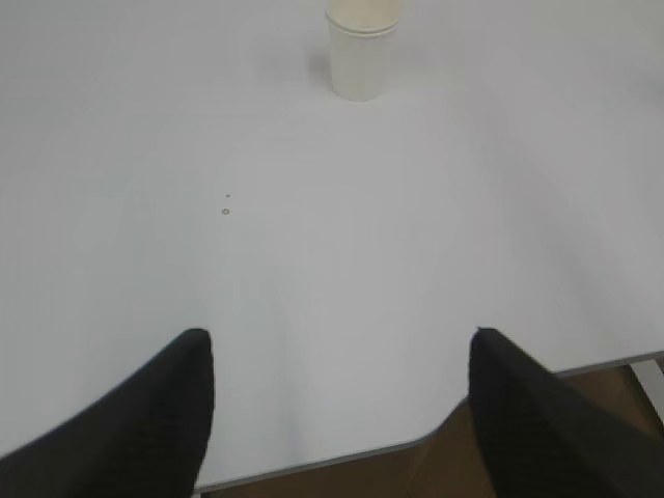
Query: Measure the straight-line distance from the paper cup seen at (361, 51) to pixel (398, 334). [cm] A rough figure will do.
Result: Approximately 26 cm
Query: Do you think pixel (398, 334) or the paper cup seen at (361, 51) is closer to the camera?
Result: Pixel (398, 334)
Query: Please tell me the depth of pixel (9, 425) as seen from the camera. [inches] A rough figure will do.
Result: Approximately 13 in
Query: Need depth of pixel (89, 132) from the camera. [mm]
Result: Approximately 487 mm
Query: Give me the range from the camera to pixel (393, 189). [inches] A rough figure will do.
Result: Approximately 18 in
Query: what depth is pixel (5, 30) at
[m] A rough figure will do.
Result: Approximately 0.58 m
